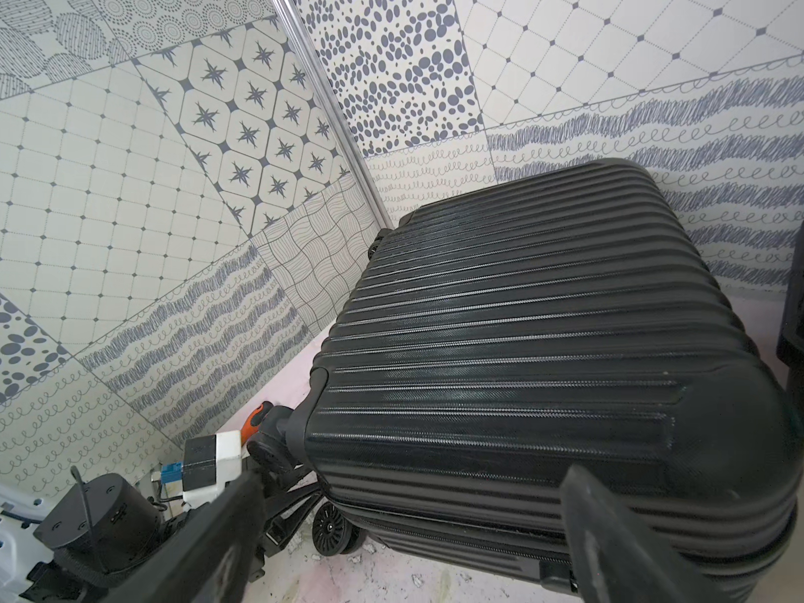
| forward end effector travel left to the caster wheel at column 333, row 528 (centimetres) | 15.6 |
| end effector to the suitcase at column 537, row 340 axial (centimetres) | 14.5 |
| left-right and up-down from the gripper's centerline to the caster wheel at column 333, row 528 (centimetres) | 8.0 left, then 28.0 down |
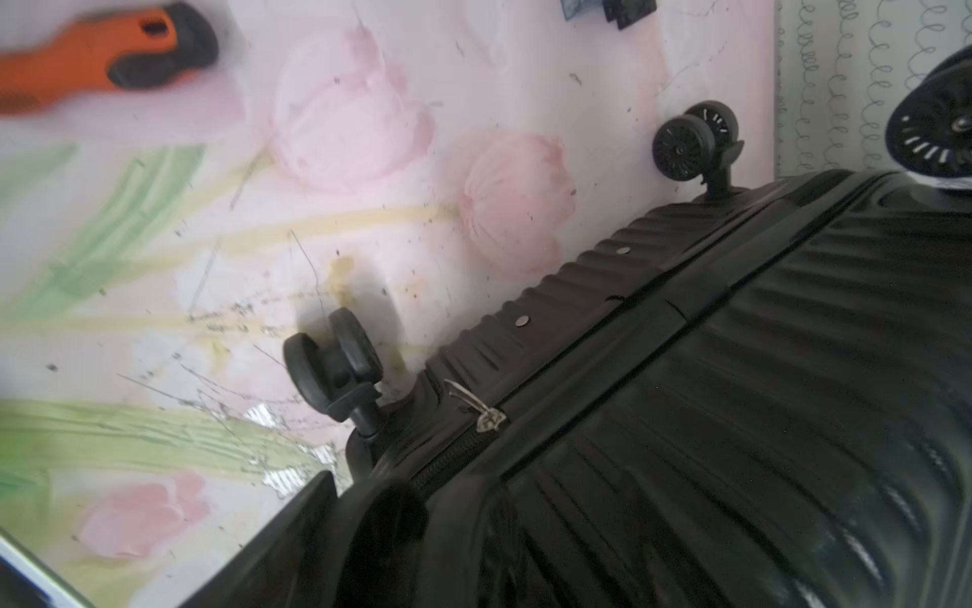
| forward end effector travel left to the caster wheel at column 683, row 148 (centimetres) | 26.1 |
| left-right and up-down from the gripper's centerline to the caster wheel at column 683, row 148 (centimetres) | 18.0 right, then 6.1 up |
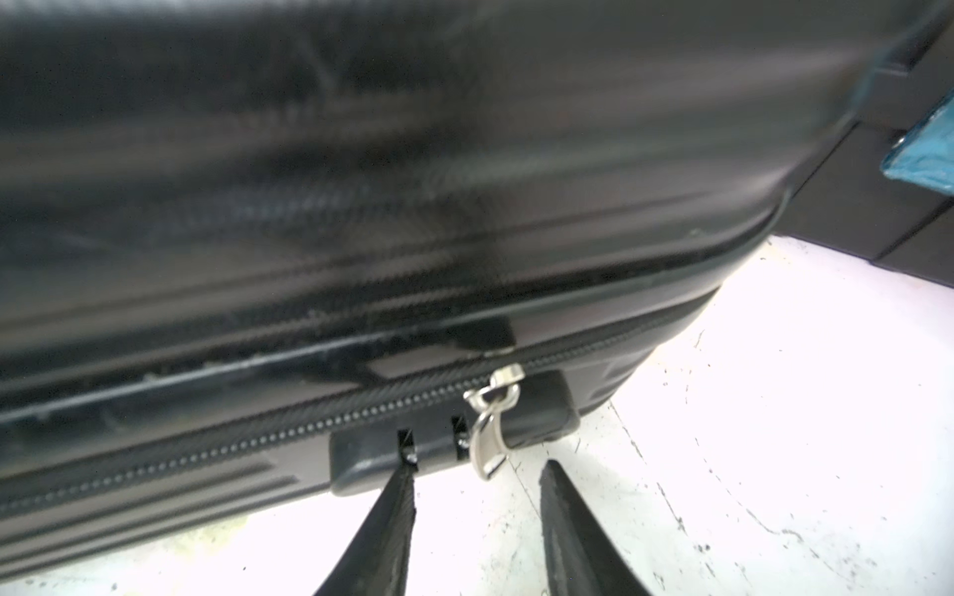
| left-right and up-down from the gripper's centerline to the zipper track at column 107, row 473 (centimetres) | 8.6 left, then 1.8 up |
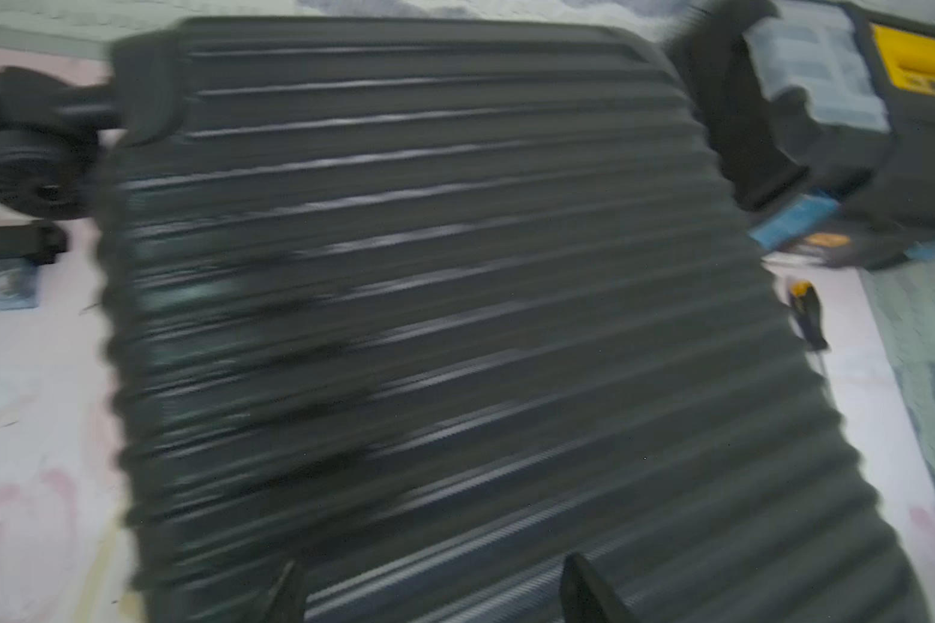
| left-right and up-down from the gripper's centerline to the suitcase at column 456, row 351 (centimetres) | 0.9 right, then 0.7 up |
